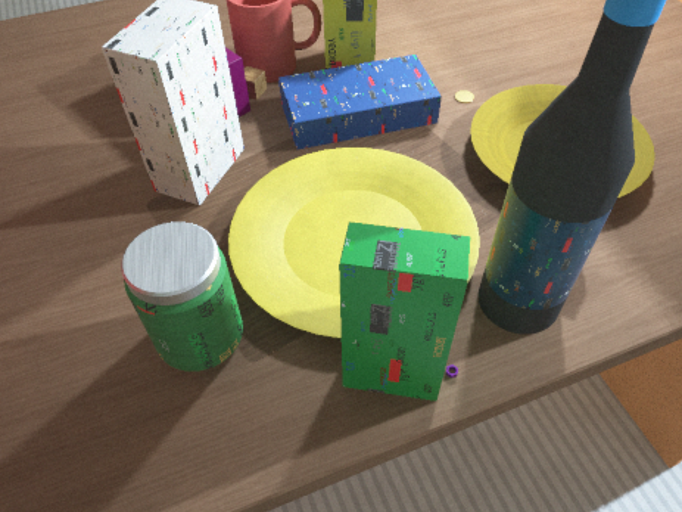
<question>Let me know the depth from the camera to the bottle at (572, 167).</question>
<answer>38.4cm</answer>
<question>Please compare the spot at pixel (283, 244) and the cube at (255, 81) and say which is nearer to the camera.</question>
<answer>The spot at pixel (283, 244)</answer>
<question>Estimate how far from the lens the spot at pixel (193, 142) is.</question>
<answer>59.0cm</answer>
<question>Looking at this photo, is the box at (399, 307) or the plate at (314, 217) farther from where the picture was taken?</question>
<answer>The plate</answer>
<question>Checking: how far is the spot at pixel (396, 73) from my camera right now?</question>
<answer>71.6cm</answer>
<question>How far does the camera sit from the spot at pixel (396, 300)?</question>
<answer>38.8cm</answer>
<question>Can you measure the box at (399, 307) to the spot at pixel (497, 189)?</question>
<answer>30.4cm</answer>
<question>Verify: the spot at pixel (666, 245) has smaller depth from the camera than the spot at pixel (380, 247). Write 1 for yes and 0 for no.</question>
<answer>0</answer>
